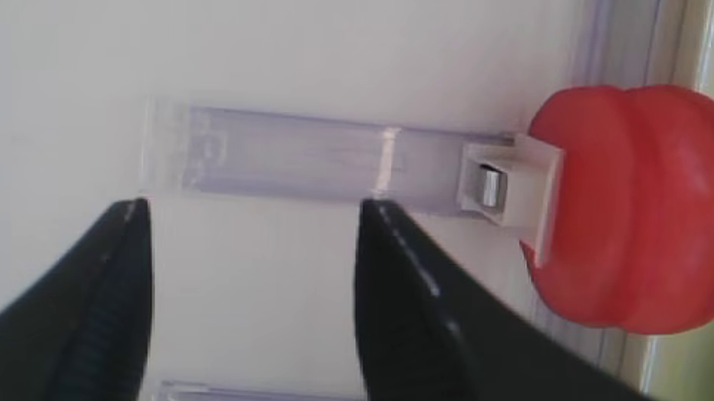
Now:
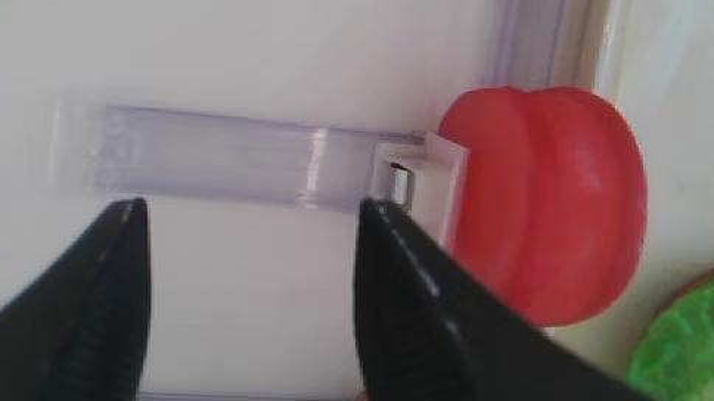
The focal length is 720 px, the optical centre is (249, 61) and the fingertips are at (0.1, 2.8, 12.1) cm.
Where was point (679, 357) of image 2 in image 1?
out of view
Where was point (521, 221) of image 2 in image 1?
[624, 224]
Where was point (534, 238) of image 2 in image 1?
[639, 241]
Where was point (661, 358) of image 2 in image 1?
out of view
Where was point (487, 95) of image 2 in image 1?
[580, 94]
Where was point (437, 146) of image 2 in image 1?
[528, 147]
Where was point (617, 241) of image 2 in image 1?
out of view
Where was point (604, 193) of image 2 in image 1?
[711, 195]
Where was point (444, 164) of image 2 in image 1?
[538, 165]
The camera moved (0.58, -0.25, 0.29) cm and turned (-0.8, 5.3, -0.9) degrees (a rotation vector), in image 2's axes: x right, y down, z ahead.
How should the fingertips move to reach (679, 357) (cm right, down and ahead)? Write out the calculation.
In image 1: out of view, so can't triangulate
Depth by eye: about 29.7 cm
Right of the camera: about 17.5 cm
Down from the camera: about 12.1 cm
From the fingertips = (right, down, depth) - fingertips = (17.5, 12.1, 29.7) - (0.1, 2.8, 12.1) = (17.4, 9.3, 17.6) cm
Between the fingers? no
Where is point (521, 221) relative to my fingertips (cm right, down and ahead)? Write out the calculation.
In image 1: (624, 224)
Lens distortion: small, but the shift is too small to rely on once the turn is undone
Depth by eye: about 21.8 cm
Right of the camera = (x - centre x) * depth / focal length = (521 - 249) * 21.8 / 720 = 8.2 cm
Down from the camera = (y - centre y) * depth / focal length = (221 - 61) * 21.8 / 720 = 4.8 cm
From the fingertips = (right, down, depth) - fingertips = (8.2, 4.8, 21.8) - (0.1, 2.8, 12.1) = (8.1, 2.0, 9.7) cm
Between the fingers? no
